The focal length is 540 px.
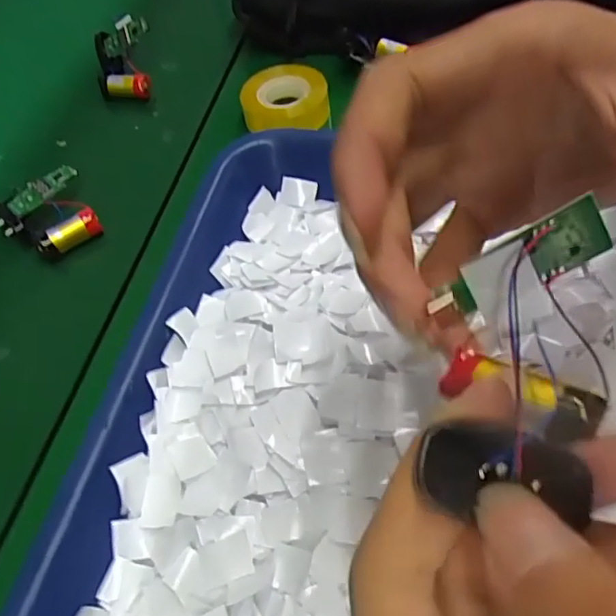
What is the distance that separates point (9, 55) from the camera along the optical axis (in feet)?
2.911

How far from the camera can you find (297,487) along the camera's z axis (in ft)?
0.680

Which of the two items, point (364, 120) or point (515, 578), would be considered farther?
point (364, 120)

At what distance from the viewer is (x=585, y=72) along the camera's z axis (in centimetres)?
13.6

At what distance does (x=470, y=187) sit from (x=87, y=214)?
9.13 inches

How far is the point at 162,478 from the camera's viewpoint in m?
0.215

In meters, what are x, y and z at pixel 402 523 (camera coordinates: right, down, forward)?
(0.018, 0.041, 0.104)

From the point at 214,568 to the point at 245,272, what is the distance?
0.135 meters

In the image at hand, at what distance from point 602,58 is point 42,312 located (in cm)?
28.0

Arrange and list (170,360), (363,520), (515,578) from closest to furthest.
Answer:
(515,578), (363,520), (170,360)

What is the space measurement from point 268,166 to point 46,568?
0.220 metres

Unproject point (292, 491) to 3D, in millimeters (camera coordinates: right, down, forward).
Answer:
(-6, 70, 208)

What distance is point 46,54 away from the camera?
903mm

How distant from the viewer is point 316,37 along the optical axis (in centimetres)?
39.0

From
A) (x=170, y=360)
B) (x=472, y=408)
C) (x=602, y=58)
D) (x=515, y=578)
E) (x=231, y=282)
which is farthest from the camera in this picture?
(x=231, y=282)

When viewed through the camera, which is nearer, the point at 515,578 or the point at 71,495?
the point at 515,578

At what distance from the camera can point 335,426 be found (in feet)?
0.697

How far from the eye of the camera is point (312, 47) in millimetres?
401

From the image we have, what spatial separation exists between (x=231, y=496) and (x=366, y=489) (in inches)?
2.05

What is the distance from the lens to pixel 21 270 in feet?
1.048

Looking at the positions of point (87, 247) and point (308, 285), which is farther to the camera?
point (87, 247)

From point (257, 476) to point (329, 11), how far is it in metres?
0.332

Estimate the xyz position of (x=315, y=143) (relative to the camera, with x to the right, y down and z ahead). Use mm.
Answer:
(4, -93, 304)
